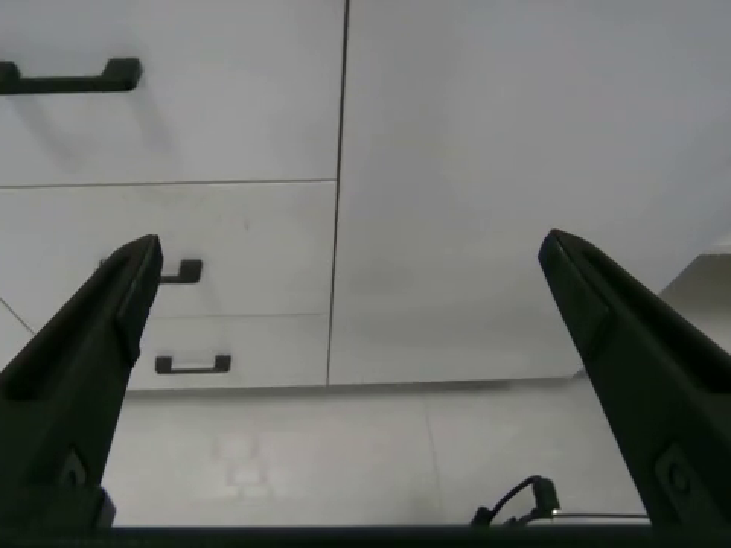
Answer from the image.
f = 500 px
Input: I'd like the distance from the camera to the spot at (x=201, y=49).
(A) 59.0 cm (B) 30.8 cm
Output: (B) 30.8 cm
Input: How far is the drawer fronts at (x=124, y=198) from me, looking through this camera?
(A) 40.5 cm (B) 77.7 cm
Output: (A) 40.5 cm
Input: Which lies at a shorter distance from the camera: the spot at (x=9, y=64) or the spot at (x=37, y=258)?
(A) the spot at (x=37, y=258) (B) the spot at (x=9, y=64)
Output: (B) the spot at (x=9, y=64)
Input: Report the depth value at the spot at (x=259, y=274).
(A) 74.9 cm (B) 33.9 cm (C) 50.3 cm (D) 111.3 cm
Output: (C) 50.3 cm
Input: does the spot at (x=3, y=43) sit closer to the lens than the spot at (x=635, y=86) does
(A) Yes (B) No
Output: (A) Yes
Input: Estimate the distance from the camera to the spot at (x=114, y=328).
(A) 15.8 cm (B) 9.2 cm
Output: (B) 9.2 cm
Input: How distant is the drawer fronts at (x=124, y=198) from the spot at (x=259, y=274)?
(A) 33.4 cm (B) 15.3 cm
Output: (B) 15.3 cm
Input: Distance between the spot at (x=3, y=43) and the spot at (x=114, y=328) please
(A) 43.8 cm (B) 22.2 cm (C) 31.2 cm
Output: (C) 31.2 cm
